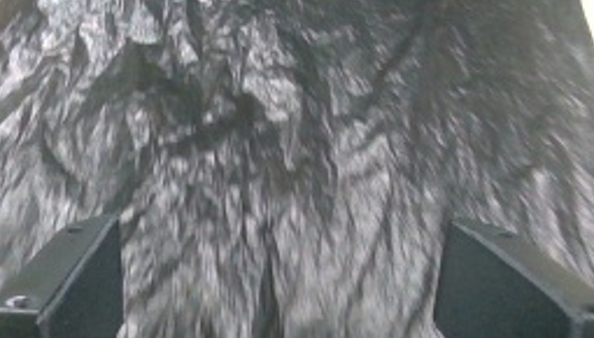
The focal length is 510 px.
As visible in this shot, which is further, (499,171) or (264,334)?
(499,171)

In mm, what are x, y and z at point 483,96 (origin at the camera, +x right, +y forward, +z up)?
(63, 187, 24)

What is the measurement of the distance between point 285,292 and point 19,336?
0.087 metres

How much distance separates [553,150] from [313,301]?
0.317 ft

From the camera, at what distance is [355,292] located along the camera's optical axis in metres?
0.143

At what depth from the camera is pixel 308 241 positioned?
150 millimetres

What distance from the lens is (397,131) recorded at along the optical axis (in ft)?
0.573

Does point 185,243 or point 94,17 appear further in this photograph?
point 94,17

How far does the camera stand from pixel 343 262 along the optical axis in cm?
14.8

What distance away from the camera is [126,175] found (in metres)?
0.150

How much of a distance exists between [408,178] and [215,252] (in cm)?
6.6

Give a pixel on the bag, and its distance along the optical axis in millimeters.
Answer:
[262, 106], 175 millimeters

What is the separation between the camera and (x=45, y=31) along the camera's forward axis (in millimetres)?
175

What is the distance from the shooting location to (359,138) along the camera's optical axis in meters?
0.172

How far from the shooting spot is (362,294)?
143 millimetres

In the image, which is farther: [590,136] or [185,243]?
[590,136]

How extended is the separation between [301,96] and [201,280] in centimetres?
7.5

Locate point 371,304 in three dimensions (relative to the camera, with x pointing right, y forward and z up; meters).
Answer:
(0.020, 0.142, -0.038)
